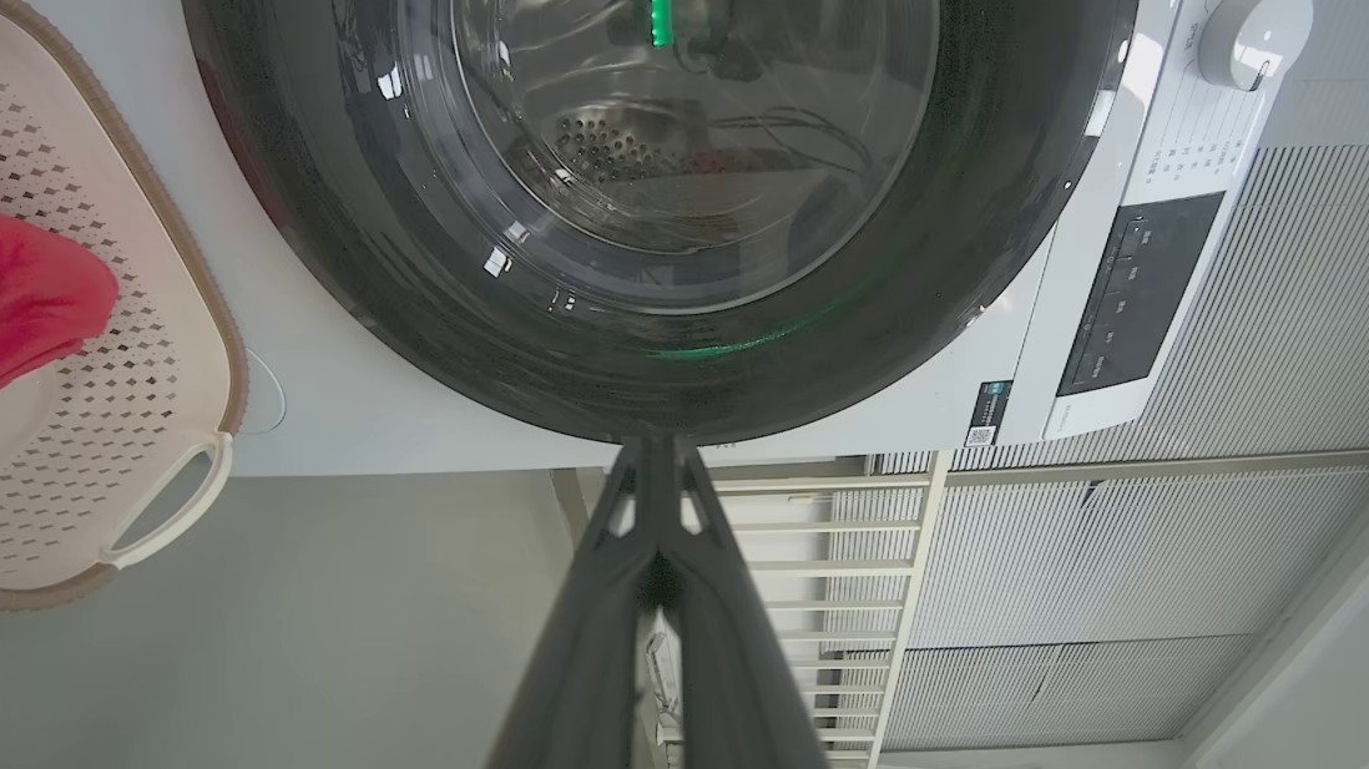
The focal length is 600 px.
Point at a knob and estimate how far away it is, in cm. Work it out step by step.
Location: (1259, 23)
Opposite edges: (1207, 24), (1305, 45)
Span in pixels = √((1305 − 1207)² + (45 − 24)²) = 100 px
Physical span ≈ 5.6 cm
Distance = focal length × physical span ÷ span in pixels = 600 × 5.6 ÷ 100 = 33.6 cm
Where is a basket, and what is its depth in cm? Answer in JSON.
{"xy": [24, 481], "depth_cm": 37.6}
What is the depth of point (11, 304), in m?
0.28
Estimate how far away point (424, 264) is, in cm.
37.9
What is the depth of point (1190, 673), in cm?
211.1
